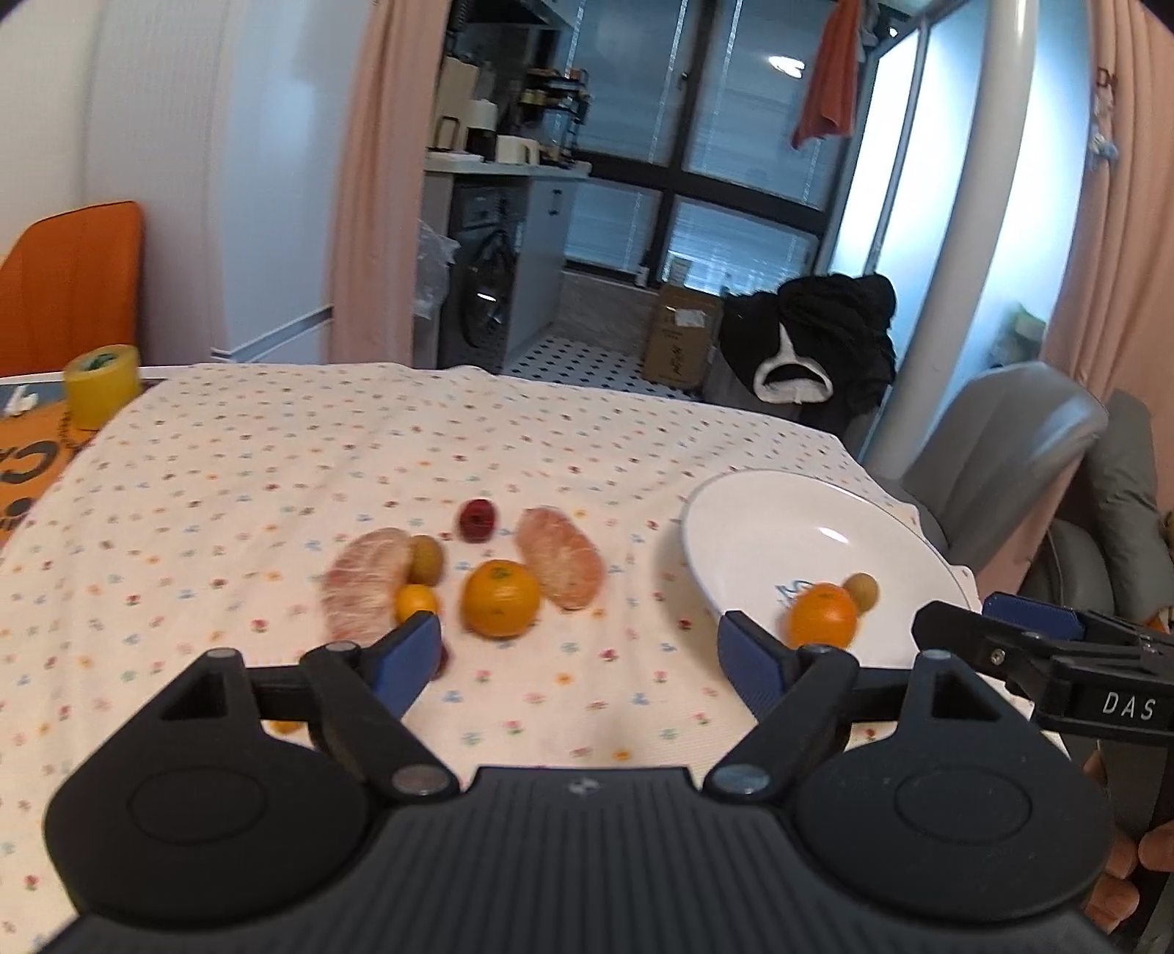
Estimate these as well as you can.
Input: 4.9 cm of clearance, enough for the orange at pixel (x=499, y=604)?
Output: Yep
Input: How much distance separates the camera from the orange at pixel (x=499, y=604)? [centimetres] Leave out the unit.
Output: 25.0
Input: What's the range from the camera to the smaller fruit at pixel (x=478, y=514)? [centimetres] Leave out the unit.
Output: 31.3
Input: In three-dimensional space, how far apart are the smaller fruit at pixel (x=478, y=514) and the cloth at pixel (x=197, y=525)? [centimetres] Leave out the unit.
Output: 17.9
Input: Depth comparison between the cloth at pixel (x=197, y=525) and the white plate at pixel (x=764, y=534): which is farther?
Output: white plate
